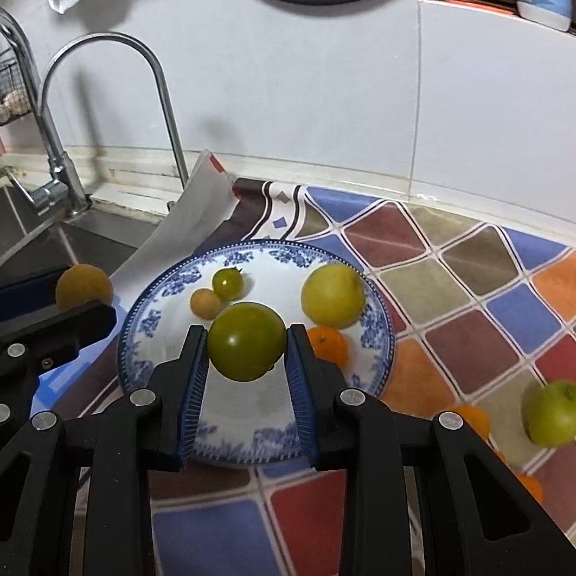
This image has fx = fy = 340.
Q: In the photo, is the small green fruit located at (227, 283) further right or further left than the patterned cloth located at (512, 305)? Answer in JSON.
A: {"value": "left"}
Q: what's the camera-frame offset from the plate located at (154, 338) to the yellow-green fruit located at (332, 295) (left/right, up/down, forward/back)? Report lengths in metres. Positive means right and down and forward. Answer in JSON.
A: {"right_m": 0.139, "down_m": -0.041, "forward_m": -0.028}
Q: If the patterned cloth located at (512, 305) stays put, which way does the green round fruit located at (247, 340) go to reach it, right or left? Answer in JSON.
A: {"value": "right"}
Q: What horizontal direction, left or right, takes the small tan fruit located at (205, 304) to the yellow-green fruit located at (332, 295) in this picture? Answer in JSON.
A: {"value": "right"}
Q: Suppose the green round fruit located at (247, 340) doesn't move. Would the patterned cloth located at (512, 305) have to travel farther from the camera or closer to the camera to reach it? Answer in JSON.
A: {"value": "closer"}
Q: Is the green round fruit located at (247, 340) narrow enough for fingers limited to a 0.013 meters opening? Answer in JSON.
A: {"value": false}
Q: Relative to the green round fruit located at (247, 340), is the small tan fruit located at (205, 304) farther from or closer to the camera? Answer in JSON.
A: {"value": "farther"}
